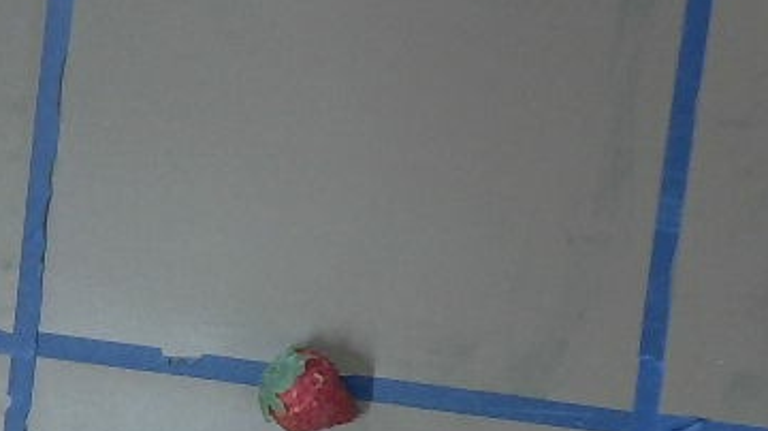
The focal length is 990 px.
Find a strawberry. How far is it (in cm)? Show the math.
Location: (304, 393)
Opposite edges: (293, 348), (314, 430)
Apparent size = √((314 - 293)² + (430 - 348)²) = 85 px
Actual size ≈ 3.2 cm
Distance from the camera = focal length × actual size / apparent size = 990 × 3.2 / 85 = 37.3 cm
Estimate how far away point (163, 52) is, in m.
0.378
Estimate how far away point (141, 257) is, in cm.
38.5
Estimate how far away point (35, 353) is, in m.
0.389
